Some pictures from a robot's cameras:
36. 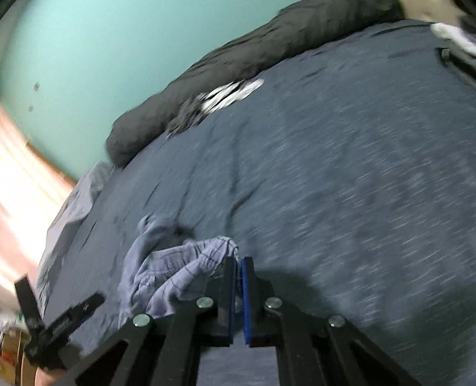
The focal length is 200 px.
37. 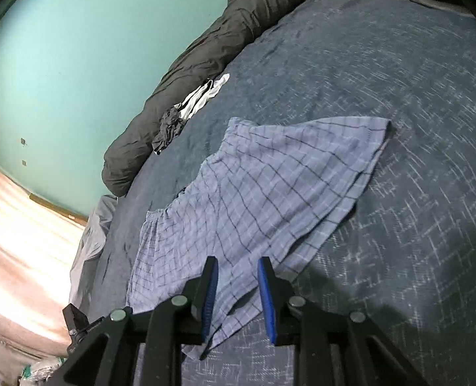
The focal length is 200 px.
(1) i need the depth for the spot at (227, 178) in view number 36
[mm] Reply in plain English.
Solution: Approximately 327 mm.
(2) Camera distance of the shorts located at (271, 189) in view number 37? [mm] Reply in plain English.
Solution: It's 184 mm away.
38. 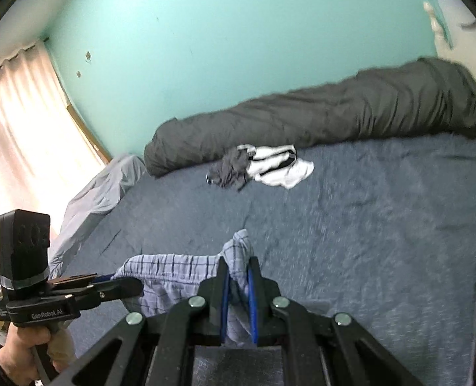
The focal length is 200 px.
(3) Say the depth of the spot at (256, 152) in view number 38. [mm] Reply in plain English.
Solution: It's 745 mm away.
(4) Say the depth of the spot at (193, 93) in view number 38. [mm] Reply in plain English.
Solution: Maybe 1002 mm.
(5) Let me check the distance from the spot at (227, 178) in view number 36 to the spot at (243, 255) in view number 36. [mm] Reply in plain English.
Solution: I'd say 149 mm.
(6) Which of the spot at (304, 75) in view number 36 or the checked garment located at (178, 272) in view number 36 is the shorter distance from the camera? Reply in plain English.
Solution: The nearer one is the checked garment located at (178, 272) in view number 36.
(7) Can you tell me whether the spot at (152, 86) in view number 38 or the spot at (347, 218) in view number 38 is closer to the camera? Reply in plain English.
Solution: The spot at (347, 218) in view number 38 sits closer.
